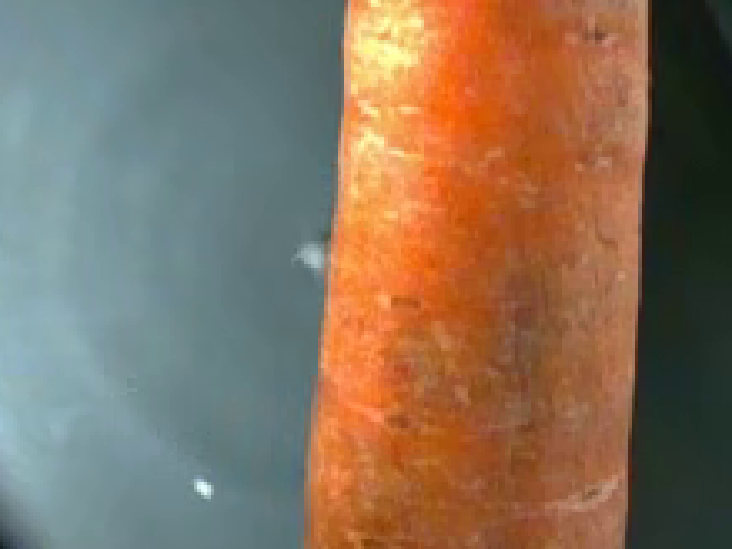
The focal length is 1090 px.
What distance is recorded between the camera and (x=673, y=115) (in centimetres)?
19.5

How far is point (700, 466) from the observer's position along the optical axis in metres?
0.20

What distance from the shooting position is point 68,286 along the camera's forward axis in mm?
186

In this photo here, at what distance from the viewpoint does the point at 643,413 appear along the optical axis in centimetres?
20.0

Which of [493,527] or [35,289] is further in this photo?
[35,289]

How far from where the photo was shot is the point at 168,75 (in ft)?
0.60

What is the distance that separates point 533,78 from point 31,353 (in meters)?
0.14

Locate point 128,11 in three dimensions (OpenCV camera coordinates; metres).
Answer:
(-0.038, -0.042, 0.182)

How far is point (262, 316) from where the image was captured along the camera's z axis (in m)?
0.19

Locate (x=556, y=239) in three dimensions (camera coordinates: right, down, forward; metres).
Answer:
(0.013, -0.002, 0.071)

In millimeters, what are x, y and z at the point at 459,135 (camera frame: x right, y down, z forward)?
(6, -9, 71)

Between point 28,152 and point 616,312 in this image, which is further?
point 28,152

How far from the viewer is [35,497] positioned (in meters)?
0.19

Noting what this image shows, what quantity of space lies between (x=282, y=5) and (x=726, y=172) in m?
0.09

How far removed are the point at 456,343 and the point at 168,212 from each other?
0.12m

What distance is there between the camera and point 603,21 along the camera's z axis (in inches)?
2.88

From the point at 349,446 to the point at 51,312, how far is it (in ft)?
0.40

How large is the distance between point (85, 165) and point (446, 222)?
124 mm

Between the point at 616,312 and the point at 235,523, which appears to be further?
the point at 235,523

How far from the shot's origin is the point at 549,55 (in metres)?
0.07
